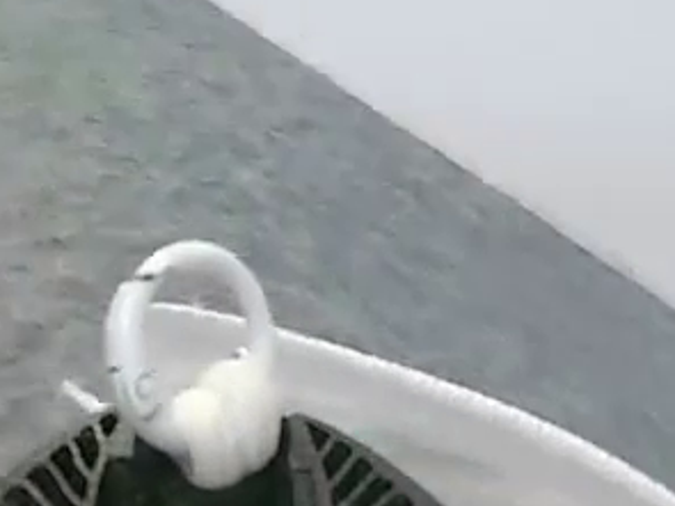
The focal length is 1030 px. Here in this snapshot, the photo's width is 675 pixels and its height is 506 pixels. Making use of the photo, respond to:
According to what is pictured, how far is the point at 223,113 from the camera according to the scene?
463 millimetres

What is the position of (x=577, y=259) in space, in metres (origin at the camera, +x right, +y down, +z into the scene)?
(0.108, 0.003, 0.474)

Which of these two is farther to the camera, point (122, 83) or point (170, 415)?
point (122, 83)

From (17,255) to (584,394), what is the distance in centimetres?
22.3

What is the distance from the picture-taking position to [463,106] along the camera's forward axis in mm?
527

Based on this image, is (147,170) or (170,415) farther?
(147,170)

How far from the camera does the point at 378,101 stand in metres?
0.543

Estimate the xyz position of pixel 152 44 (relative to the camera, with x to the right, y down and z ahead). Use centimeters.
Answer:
(-8.8, -9.9, 48.6)

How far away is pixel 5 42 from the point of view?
448 mm

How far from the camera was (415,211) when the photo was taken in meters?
0.459

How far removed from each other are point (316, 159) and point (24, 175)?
13.3 cm

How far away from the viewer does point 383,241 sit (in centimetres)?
43.6

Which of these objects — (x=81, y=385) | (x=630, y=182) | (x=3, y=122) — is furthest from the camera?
(x=630, y=182)

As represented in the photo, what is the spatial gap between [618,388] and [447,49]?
0.634 ft

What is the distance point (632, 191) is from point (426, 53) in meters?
0.122

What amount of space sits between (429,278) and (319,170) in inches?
2.81

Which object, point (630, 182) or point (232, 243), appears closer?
point (232, 243)

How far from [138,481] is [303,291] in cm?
27.8

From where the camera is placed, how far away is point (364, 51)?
1.770ft

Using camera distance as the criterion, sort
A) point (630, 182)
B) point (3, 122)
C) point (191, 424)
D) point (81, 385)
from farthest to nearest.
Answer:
point (630, 182), point (3, 122), point (81, 385), point (191, 424)

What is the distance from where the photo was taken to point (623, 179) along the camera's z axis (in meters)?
0.505

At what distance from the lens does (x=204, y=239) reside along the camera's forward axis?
400 millimetres

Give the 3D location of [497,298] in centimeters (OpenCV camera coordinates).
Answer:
(6.7, 1.9, 43.5)
